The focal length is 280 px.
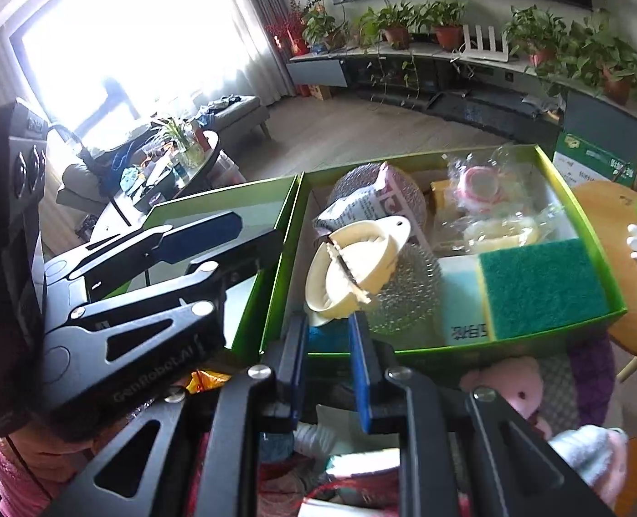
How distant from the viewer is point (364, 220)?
0.24m

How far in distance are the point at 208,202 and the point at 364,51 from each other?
62.80 inches

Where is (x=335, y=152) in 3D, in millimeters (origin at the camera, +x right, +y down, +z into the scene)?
(89, -583, 1463)

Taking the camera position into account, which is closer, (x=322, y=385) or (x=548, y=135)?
(x=322, y=385)

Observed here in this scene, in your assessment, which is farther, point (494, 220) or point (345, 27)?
point (345, 27)

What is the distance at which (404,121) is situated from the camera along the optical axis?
1431 millimetres

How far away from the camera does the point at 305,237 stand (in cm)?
26.6

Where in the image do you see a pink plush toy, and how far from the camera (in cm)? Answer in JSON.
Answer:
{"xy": [514, 389], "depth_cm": 13.7}

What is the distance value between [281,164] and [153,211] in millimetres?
1270

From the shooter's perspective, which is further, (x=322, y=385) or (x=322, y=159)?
(x=322, y=159)

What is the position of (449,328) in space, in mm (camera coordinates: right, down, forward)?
(95, 52, 183)

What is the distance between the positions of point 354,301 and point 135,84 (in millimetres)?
2612

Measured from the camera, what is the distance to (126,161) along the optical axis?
1.20 m

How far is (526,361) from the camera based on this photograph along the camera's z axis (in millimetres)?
151

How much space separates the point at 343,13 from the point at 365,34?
0.55 metres

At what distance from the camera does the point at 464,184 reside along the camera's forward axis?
0.22m

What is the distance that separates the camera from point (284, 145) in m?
1.73

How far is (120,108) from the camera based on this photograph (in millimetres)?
1679
